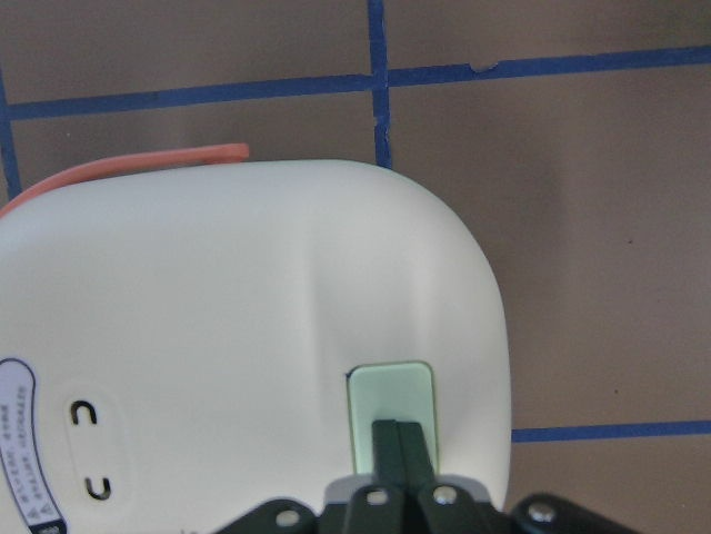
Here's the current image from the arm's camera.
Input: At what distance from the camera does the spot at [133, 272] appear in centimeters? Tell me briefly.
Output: The spot at [133, 272] sits about 15.6 cm away.
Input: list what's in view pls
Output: A white rounded plastic object, a pale green rectangular piece, a reddish-pink curved strip, a label, blue tape lines, a brown surface and a black gripper.
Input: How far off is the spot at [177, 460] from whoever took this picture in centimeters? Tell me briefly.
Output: 16.2 cm or so.
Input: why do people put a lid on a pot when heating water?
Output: The lid traps heat and steam, so the water boils sooner.
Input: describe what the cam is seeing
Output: A rounded white plastic object with a pale green rectangle and a curved label sits on a brown surface marked with blue tape lines, with a black gripper at the bottom edge.
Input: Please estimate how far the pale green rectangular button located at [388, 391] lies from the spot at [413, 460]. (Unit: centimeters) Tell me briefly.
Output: Somewhere around 2.4 cm.
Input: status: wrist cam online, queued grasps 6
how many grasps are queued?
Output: There are 6 grasps queued.
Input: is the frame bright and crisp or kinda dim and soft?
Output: It's a bit dim and slightly soft, but the main shapes are still clear.
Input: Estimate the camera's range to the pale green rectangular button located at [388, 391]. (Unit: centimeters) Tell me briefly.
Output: Its depth is about 15.3 cm.
